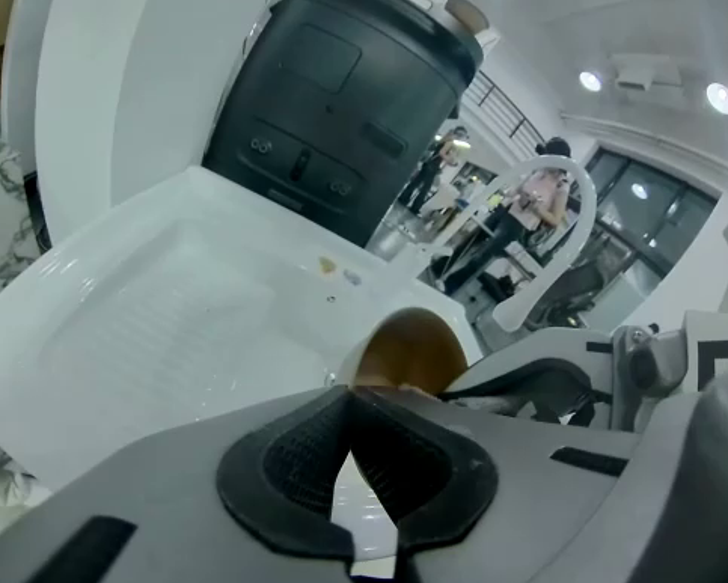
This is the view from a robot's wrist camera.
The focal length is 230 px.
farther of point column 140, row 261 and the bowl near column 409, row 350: Point column 140, row 261
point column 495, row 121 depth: 3847 mm
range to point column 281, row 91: 394 mm
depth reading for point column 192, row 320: 242 mm
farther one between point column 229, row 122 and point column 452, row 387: Point column 229, row 122
